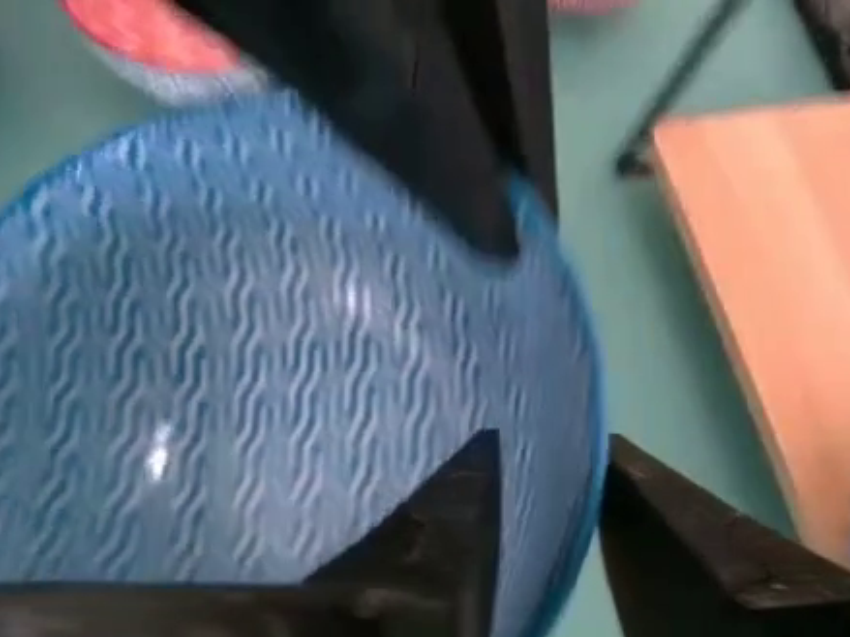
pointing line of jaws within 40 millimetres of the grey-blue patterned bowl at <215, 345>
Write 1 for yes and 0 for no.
0
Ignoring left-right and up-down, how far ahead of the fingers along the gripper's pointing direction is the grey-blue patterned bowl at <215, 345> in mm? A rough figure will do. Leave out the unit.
40
